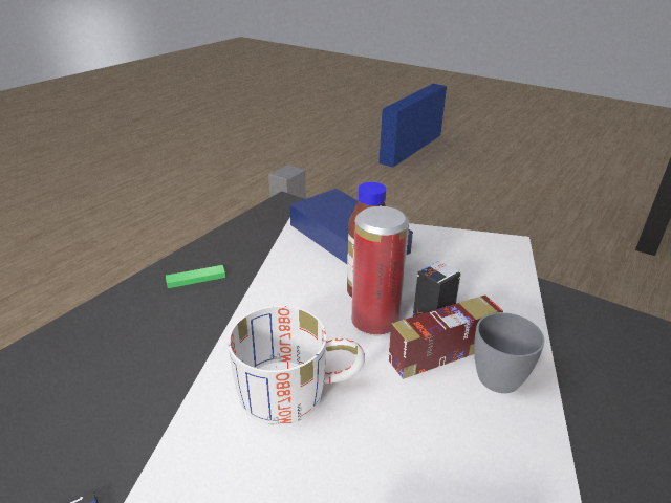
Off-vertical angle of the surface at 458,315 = 90 degrees
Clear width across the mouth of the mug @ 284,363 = 8.2 cm
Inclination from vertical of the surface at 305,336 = 2 degrees
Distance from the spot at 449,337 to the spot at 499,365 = 5.7 cm
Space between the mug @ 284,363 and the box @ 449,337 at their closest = 4.0 cm
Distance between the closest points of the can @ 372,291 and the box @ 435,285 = 1.4 cm
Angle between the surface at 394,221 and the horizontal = 2 degrees
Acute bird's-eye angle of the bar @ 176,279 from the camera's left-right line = 20 degrees
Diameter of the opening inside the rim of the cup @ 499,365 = 5.7 cm
